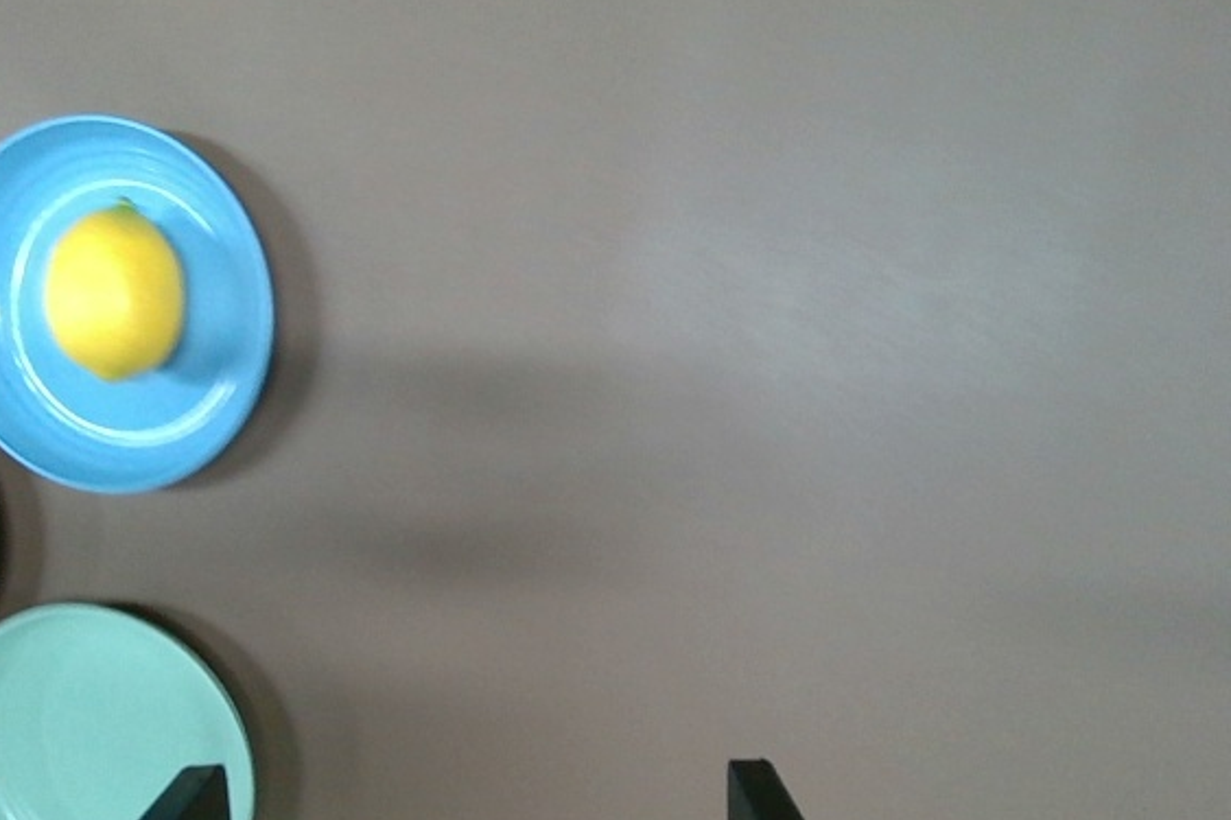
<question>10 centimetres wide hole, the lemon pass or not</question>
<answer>yes</answer>
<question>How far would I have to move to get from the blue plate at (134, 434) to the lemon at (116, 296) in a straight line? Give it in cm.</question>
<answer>approximately 9.1 centimetres</answer>
